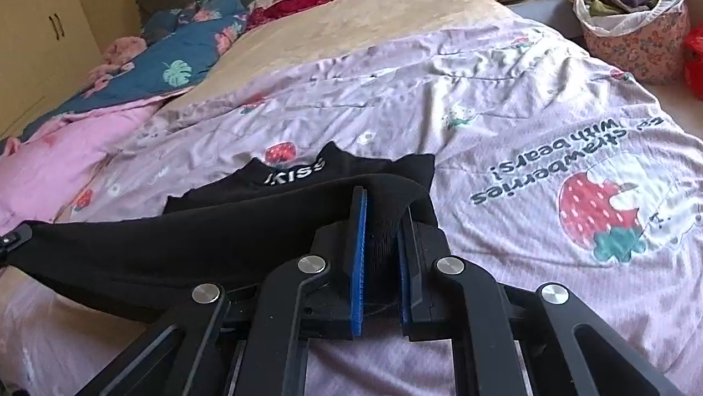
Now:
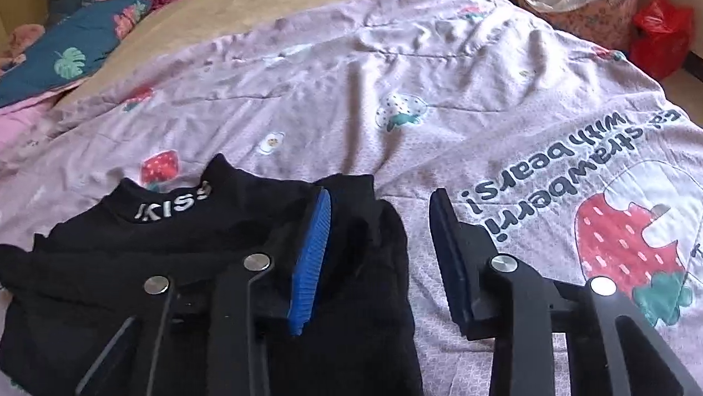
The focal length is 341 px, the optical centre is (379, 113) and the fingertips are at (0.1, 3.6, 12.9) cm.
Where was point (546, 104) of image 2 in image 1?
[558, 113]
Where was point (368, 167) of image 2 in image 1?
[433, 150]
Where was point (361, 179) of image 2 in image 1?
[427, 157]
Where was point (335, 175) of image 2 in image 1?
[410, 155]
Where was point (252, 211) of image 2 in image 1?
[353, 174]
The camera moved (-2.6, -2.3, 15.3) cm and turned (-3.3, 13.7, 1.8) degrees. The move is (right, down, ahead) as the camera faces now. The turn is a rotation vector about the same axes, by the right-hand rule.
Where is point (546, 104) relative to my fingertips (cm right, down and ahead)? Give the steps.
Match in image 1: (558, 113)
Lens distortion: too large to triangulate
Depth by eye ≈ 29.9 cm
Right of the camera ≈ 16.0 cm
Down from the camera ≈ -0.9 cm
From the fingertips = (right, down, depth) − fingertips = (16.0, -0.9, 29.9) − (0.1, 3.6, 12.9) = (15.9, -4.5, 17.0) cm
Between the fingers? no
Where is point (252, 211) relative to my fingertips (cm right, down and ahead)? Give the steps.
Match in image 1: (353, 174)
Lens distortion: too large to triangulate
Depth by eye ≈ 25.5 cm
Right of the camera ≈ -10.3 cm
Down from the camera ≈ 8.0 cm
From the fingertips = (right, down, depth) − fingertips = (-10.3, 8.0, 25.5) − (0.1, 3.6, 12.9) = (-10.4, 4.4, 12.6) cm
Between the fingers? no
